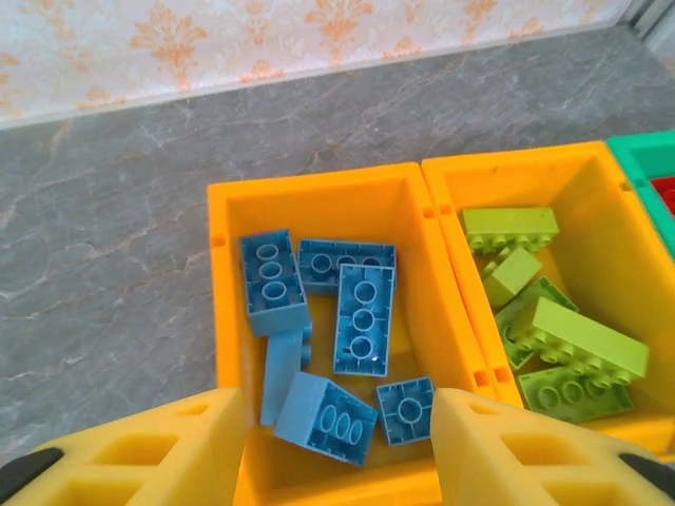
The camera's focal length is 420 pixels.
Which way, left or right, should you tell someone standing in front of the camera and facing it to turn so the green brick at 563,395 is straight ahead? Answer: left
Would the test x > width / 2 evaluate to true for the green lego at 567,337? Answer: yes
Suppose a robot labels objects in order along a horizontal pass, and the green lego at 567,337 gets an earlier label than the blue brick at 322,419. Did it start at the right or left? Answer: right
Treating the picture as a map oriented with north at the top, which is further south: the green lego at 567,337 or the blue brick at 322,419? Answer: the blue brick
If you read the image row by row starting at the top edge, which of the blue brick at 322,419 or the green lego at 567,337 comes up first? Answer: the green lego
